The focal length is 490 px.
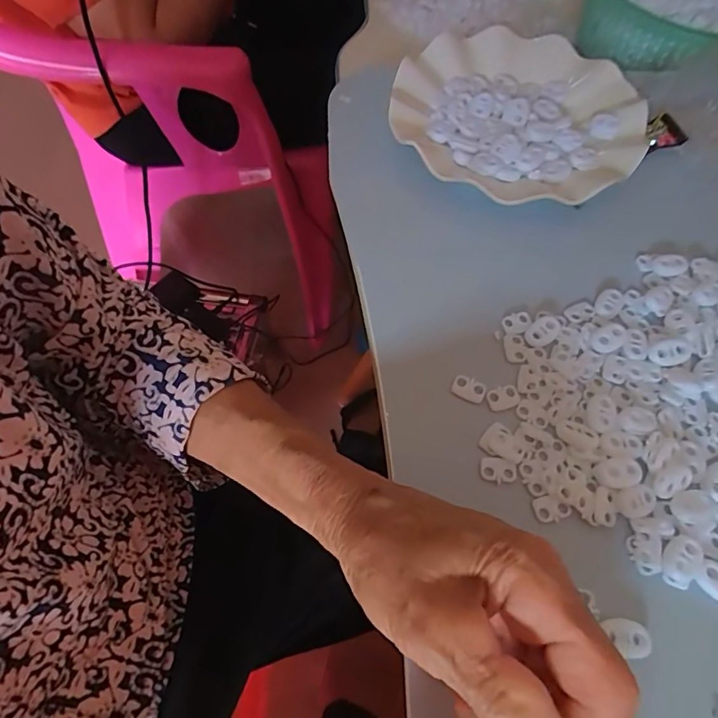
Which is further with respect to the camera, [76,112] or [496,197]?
[76,112]

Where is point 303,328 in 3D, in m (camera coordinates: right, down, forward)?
(-0.123, -0.067, 1.075)

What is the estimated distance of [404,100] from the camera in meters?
0.37

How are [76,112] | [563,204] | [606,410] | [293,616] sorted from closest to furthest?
[606,410], [563,204], [293,616], [76,112]

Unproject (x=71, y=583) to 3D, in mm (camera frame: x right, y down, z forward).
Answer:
(-139, 108, 235)

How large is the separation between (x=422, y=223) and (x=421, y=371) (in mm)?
142

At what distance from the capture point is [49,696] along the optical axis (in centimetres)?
24.3

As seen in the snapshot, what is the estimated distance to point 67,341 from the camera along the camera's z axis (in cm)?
25.6

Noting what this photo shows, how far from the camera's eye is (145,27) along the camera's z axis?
599mm

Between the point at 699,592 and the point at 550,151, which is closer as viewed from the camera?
the point at 699,592

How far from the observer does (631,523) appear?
0.24m

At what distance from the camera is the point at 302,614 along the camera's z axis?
0.46 m

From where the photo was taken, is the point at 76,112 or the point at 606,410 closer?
the point at 606,410

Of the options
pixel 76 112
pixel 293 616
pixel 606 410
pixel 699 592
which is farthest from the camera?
pixel 76 112

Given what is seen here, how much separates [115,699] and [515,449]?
10.46 inches

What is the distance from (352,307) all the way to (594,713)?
0.90m

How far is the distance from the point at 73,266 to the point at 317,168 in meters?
0.61

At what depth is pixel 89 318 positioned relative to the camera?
25.9 centimetres

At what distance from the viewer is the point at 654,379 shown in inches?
10.80

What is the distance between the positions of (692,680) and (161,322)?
320 mm

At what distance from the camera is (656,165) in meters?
0.36

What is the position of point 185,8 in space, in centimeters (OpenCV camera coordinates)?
(-25.4, -51.4, 71.4)

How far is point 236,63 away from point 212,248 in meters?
1.04
